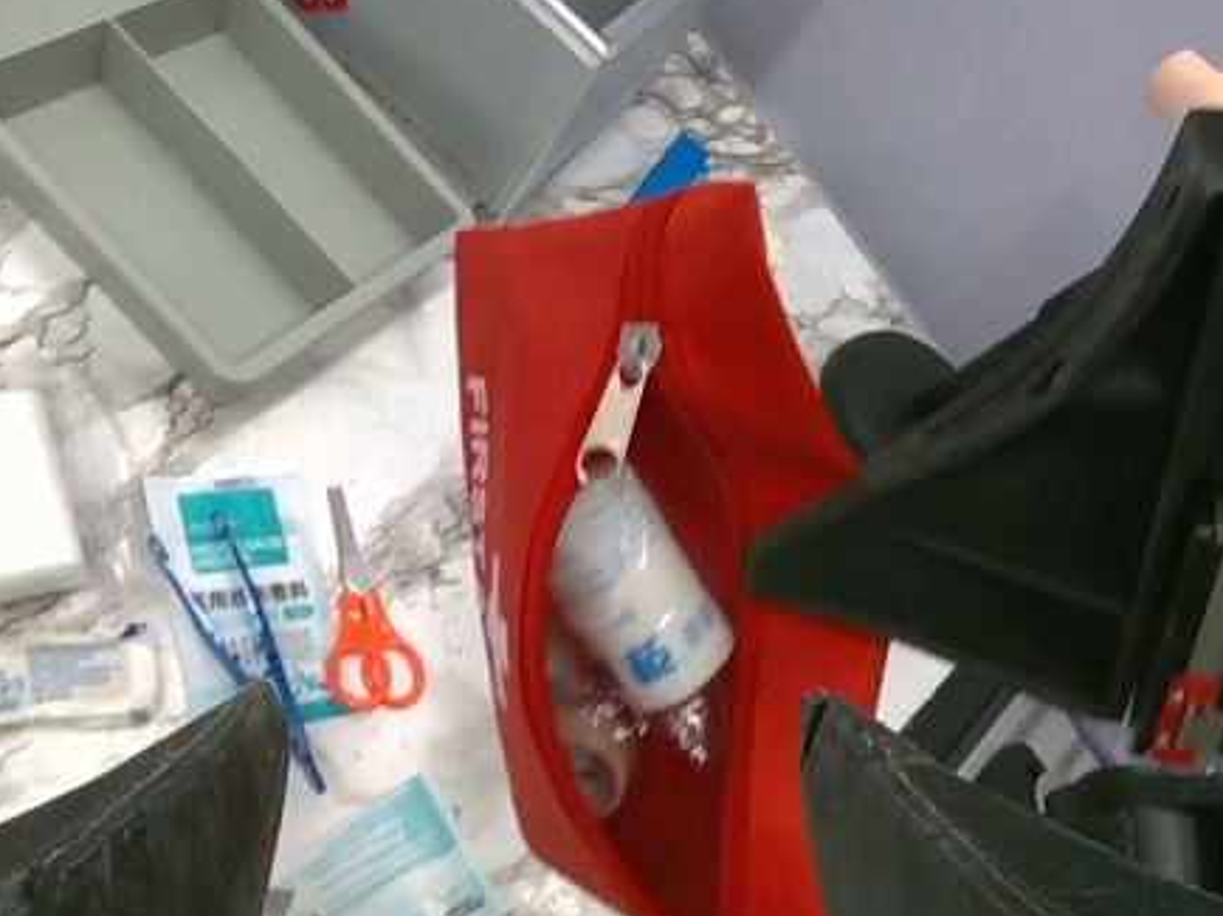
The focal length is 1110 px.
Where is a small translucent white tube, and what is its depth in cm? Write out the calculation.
Position in the image: (77, 680)
Edges: (7, 640), (12, 721)
Size in pixels = sqrt((12 - 7)**2 + (721 - 640)**2) = 81 px
Actual size ~ 2.6 cm
Depth = focal length * actual size / size in pixels = 1110 * 2.6 / 81 = 35.6 cm
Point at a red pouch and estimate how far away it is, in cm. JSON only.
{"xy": [703, 858], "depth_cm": 24.5}
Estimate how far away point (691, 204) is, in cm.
20.2
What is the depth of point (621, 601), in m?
0.242
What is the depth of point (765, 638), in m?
0.244
